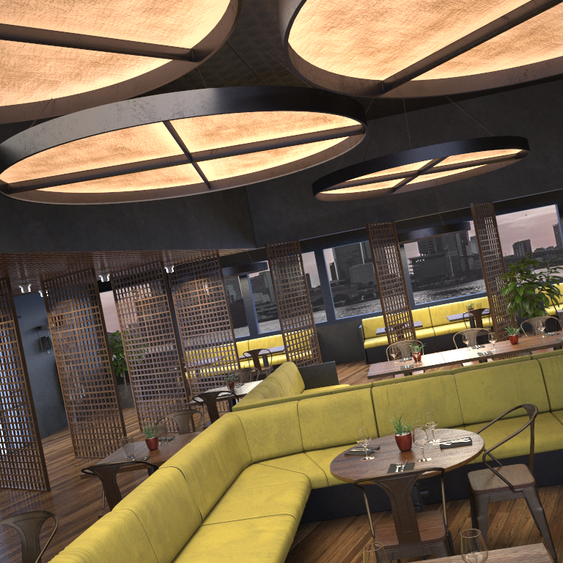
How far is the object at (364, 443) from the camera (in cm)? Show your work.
Edges: (363, 426), (367, 460)
True size ≈ 22.3 cm
Apparent size = √((367 − 363)² + (460 − 426)²) = 34 px
Focal length ≈ 650 px
Depth = focal length × true size ÷ apparent size = 650 × 22.3 ÷ 34 = 426.3 cm
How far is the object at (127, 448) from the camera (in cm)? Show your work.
Edges: (126, 436), (130, 460)
True size ≈ 20.6 cm
Apparent size = √((130 − 126)² + (460 − 436)²) = 24 px
Depth = focal length × true size ÷ apparent size = 650 × 20.6 ÷ 24 = 557.9 cm
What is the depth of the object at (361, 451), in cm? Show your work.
Edges: (346, 449), (378, 450)
True size ≈ 21.3 cm
Apparent size = √((378 − 346)² + (450 − 449)²) = 32 px
Depth = focal length × true size ÷ apparent size = 650 × 21.3 ÷ 32 = 432.7 cm
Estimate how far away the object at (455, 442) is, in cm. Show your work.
Edges: (439, 445), (472, 440)
True size ≈ 21.4 cm
Apparent size = √((472 − 439)² + (445 − 440)²) = 33 px
Depth = focal length × true size ÷ apparent size = 650 × 21.4 ÷ 33 = 421.5 cm
